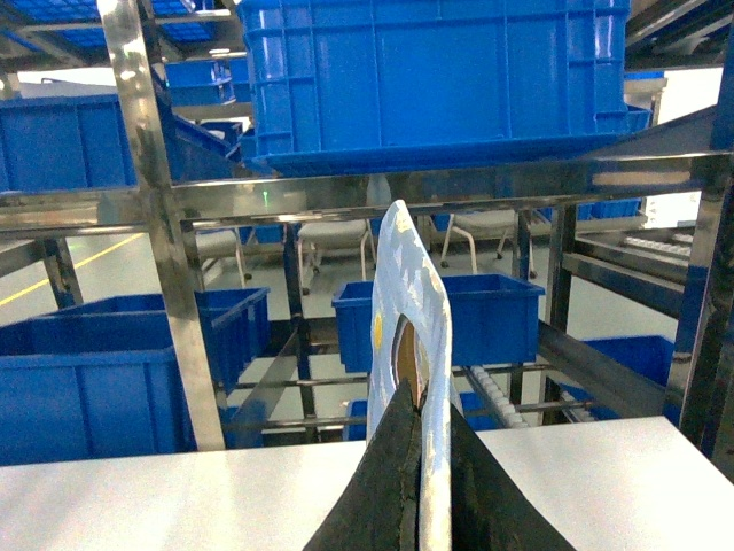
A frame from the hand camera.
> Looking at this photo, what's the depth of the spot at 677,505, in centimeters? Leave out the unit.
48.7
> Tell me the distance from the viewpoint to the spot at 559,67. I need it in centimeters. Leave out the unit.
48.6
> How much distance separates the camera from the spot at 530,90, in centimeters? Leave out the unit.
48.9
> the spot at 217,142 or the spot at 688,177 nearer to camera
spot at 688,177
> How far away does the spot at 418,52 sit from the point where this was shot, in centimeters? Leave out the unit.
48.2
